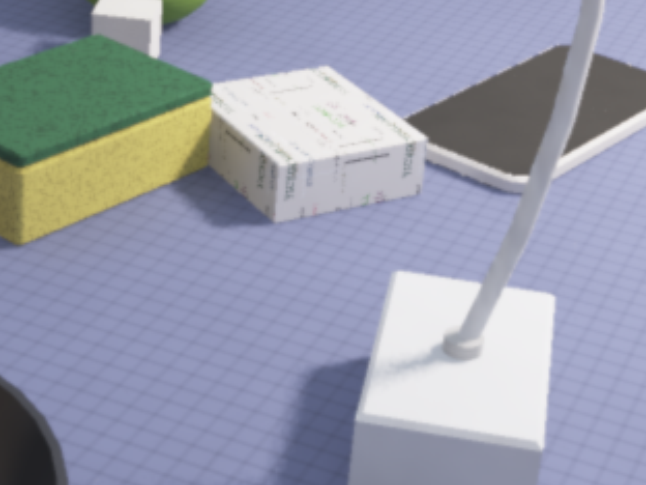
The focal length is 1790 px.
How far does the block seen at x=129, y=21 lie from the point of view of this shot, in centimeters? 82.1
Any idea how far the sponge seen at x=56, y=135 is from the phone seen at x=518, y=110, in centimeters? 23.4
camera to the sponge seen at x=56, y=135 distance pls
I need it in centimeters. 67.6
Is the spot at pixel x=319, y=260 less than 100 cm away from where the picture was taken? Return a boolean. true
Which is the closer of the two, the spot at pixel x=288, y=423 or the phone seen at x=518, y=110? spot at pixel x=288, y=423
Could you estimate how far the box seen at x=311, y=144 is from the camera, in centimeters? 71.9
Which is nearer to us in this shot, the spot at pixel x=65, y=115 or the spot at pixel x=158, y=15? spot at pixel x=65, y=115
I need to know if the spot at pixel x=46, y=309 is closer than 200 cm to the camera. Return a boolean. true
